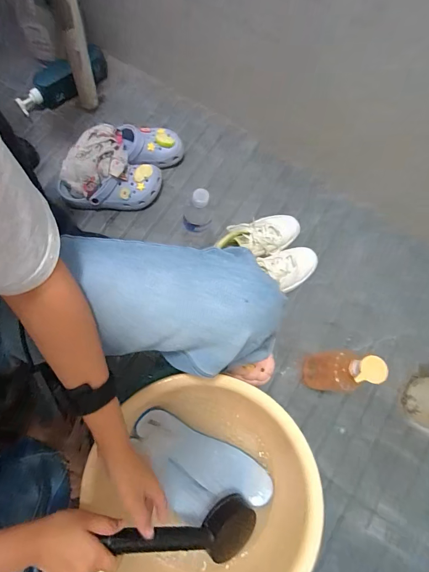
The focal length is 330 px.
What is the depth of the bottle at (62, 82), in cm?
88.9
